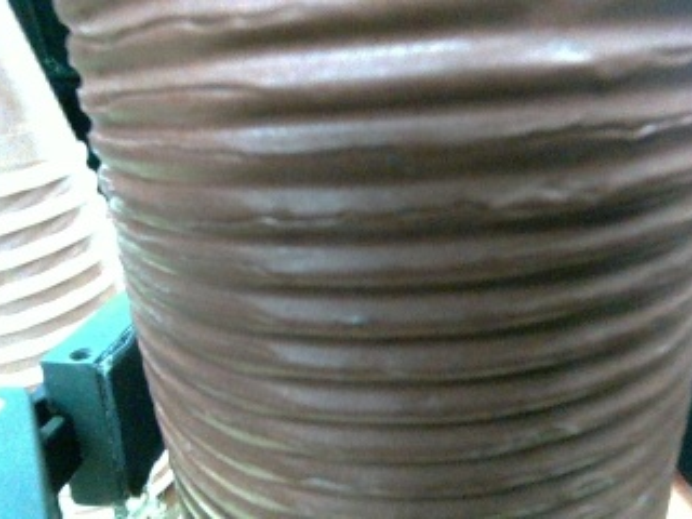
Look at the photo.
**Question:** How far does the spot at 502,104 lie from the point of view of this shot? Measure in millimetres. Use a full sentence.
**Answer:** The camera sees the spot at 502,104 at a depth of 37 mm.

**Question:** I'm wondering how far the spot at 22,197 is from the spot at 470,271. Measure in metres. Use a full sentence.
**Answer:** The Euclidean distance from the spot at 470,271 to the spot at 22,197 measures 0.202 m.

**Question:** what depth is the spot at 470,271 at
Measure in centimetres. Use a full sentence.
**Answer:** Relative to the camera, the spot at 470,271 sits at a depth of 4.1 cm.

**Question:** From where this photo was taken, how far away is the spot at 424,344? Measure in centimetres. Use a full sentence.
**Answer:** The camera sees the spot at 424,344 at a depth of 4.4 cm.

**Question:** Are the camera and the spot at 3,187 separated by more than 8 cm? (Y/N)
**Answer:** Y

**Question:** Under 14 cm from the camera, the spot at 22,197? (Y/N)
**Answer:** N

